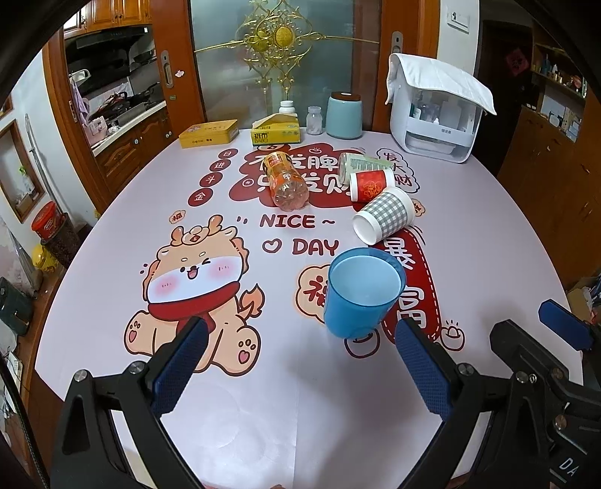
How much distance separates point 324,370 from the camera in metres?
0.233

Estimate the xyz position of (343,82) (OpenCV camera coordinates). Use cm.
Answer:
(14.5, -56.7, 59.5)

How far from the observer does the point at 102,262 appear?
0.335 metres

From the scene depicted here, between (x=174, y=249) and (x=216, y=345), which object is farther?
(x=174, y=249)

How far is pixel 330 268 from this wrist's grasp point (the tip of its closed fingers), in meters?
0.080

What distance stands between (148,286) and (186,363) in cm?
28.9

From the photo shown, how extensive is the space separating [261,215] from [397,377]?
1.070 feet

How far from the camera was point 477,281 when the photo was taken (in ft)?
0.977

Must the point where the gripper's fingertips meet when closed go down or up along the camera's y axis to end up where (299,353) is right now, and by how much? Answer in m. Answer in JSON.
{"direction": "down", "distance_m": 0.077}

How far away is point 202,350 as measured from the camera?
0.102 meters

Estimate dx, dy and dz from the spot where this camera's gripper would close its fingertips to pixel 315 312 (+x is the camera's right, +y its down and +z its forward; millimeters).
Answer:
(20, 36, 150)

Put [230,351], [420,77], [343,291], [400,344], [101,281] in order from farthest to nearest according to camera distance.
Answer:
[420,77] → [101,281] → [230,351] → [343,291] → [400,344]

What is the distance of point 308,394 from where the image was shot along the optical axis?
217 mm

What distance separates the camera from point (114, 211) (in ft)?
1.442

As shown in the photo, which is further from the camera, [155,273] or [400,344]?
[155,273]

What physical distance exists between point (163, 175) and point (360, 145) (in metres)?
0.554

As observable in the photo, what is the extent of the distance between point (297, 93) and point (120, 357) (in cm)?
82.1

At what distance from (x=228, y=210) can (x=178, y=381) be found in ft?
1.213

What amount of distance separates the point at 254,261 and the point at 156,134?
176.7 centimetres

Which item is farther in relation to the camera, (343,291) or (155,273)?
(155,273)

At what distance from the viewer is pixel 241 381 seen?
0.738 ft

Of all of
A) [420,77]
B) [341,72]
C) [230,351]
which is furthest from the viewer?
[341,72]

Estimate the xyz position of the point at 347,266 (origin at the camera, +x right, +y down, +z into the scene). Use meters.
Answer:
(0.044, 0.010, 0.209)

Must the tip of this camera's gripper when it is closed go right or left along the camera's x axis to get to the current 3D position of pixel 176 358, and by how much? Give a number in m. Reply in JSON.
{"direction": "left", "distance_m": 0.049}

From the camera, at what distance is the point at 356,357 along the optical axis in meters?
0.242

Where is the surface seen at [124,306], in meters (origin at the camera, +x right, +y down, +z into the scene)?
(-0.273, 0.081, 0.278)

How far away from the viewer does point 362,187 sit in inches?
14.85
